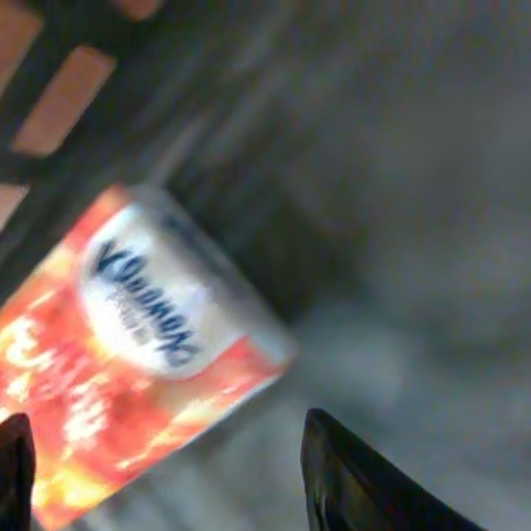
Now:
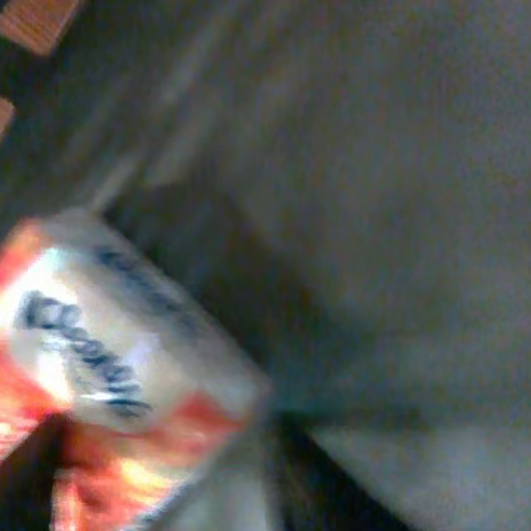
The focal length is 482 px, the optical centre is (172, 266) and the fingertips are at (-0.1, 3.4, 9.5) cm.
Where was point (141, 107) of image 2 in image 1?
[220, 70]
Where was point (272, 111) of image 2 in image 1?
[334, 82]
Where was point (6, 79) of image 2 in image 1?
[113, 38]
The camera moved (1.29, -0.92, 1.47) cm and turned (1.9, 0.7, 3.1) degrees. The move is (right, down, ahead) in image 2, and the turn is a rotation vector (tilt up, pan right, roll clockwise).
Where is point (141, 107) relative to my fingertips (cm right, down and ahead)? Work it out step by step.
In image 1: (220, 70)
Lens distortion: small
With the camera's turn undone = (220, 70) rotated by (-1.9, -0.7, -3.1) degrees = (203, 86)
Parallax in x = 203 - 141 = 62 px
Pixels from centre = 203 - 172 = 31 px
Depth = (focal length * move right - pixels from centre * move ahead) / parallax = (482 * 1.29 - 31 * 1.47) / 62 = (621.78 - 45.57) / 62 = 576.21 / 62 = 9.3 cm
Right of the camera = (x - centre x) * depth / focal length = (141 - 172) * 9.3 / 482 = -0.6 cm
Down from the camera = (y - centre y) * depth / focal length = (107 - 266) * 9.3 / 482 = -3.1 cm
Offset = (right, down, depth) - fingertips = (-0.6, -3.1, 9.3) - (-0.1, 3.4, 9.5) = (-0.5, -6.5, -0.2) cm
Would the fingertips close on that exact spot? no
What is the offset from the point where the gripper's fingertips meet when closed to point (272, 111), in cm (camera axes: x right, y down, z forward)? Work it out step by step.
In image 1: (334, 82)
Lens distortion: small
With the camera's turn undone = (334, 82) rotated by (-1.9, -0.7, -3.1) degrees = (316, 93)
Parallax in x = 316 - 272 = 44 px
Pixels from centre = 316 - 172 = 144 px
Depth = (focal length * move right - pixels from centre * move ahead) / parallax = (482 * 1.29 - 144 * 1.47) / 44 = (621.78 - 211.68) / 44 = 410.1 / 44 = 9.3 cm
Right of the camera = (x - centre x) * depth / focal length = (272 - 172) * 9.3 / 482 = 1.9 cm
Down from the camera = (y - centre y) * depth / focal length = (111 - 266) * 9.3 / 482 = -3.0 cm
Offset = (right, down, depth) - fingertips = (1.9, -3.0, 9.3) - (-0.1, 3.4, 9.5) = (2.0, -6.4, -0.2) cm
Would the fingertips close on that exact spot? no
